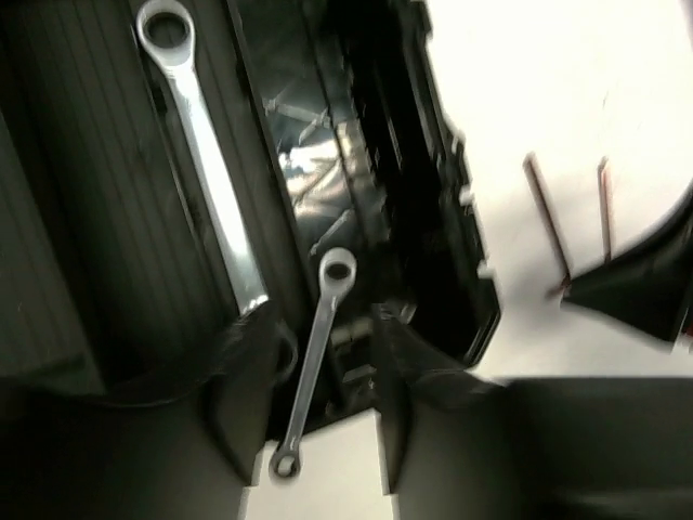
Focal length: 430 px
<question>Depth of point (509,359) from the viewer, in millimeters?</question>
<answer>About 478 mm from the camera.</answer>
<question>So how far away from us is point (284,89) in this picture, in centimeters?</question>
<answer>Maybe 39.1 cm.</answer>
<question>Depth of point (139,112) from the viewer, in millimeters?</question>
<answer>It's about 241 mm away.</answer>
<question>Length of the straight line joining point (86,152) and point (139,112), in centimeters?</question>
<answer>It's about 3.7 cm.</answer>
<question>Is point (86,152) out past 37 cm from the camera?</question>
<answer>no</answer>
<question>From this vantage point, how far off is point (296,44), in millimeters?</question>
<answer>About 391 mm from the camera.</answer>
